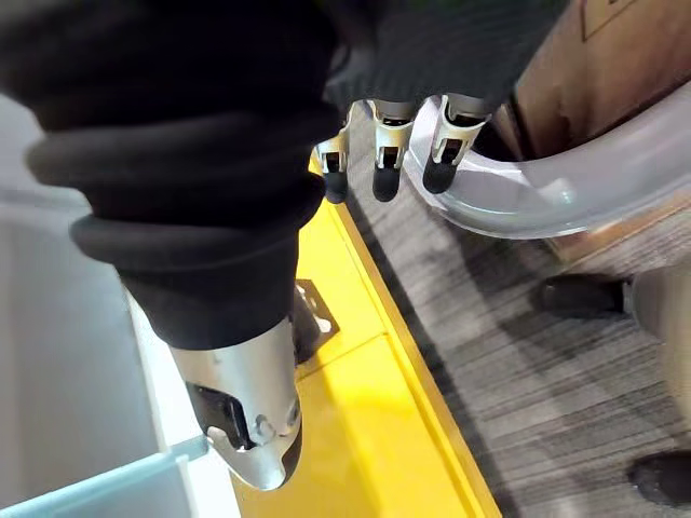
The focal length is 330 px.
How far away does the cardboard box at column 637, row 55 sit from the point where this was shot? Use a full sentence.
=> The cardboard box at column 637, row 55 lies at roughly 0.095 m from the camera.
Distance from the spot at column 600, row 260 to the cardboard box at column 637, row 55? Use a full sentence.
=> The estimated distance from the spot at column 600, row 260 to the cardboard box at column 637, row 55 is 0.518 m.
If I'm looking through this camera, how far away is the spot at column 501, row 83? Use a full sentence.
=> The distance between the lens and the spot at column 501, row 83 is 0.077 m.
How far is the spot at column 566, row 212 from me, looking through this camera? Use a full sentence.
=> The camera sees the spot at column 566, row 212 at a depth of 0.120 m.
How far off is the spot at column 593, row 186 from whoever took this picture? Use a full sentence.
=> Measured from the camera, the spot at column 593, row 186 is 0.112 m away.
